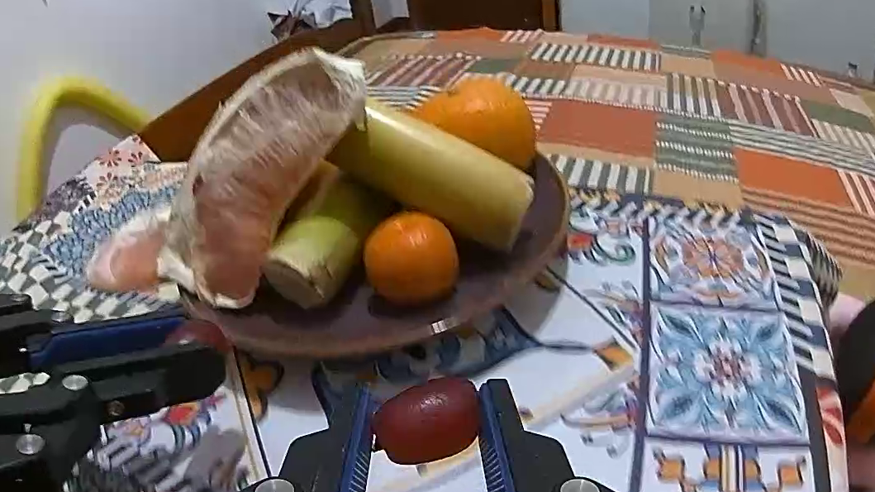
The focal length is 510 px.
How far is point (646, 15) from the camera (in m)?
1.666
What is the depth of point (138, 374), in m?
0.125
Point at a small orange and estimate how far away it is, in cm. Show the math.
Position in the image: (409, 255)
Opposite edges: (399, 213), (421, 304)
Apparent size = √((421 - 399)² + (304 - 213)²) = 94 px
Actual size ≈ 3.6 cm
Distance from the camera = focal length × actual size / apparent size = 510 × 3.6 / 94 = 19.5 cm
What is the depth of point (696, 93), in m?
0.799
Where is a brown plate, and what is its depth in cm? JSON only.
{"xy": [359, 322], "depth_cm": 20.2}
